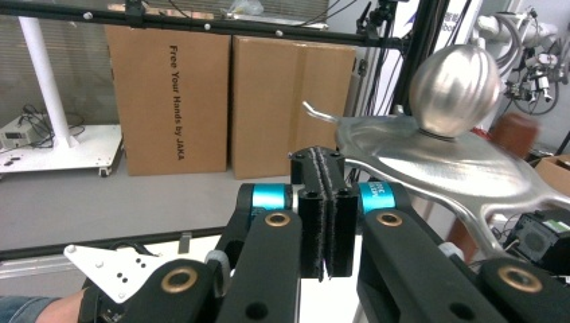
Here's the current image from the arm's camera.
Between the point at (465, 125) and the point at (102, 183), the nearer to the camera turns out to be the point at (465, 125).
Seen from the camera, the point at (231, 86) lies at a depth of 182 centimeters.
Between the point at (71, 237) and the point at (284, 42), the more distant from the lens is the point at (284, 42).
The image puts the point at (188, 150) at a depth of 189 centimeters.
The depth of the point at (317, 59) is 177 centimeters.
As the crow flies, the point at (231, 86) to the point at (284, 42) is 42 centimeters.
